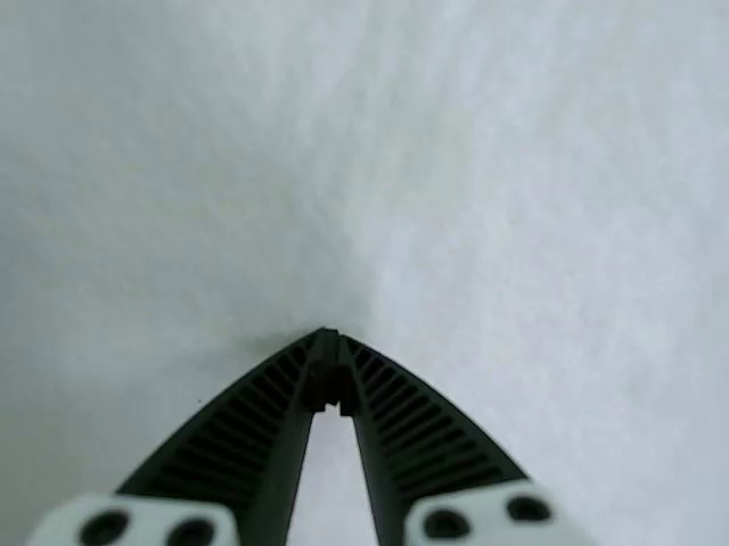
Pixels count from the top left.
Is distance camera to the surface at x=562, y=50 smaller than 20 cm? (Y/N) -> Y
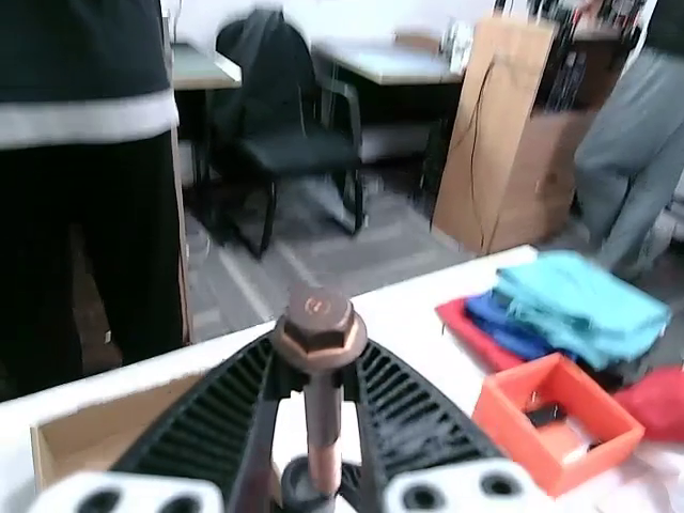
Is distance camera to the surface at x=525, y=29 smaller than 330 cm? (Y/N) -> Y
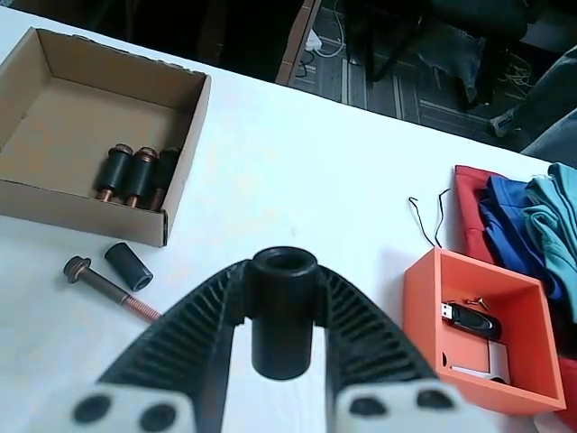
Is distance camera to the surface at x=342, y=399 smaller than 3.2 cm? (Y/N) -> N
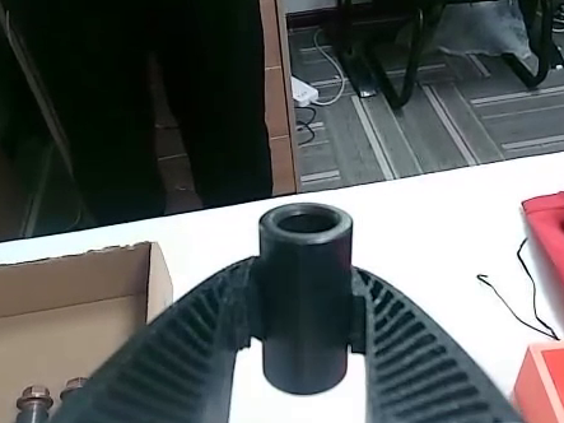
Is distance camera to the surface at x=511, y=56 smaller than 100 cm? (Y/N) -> N
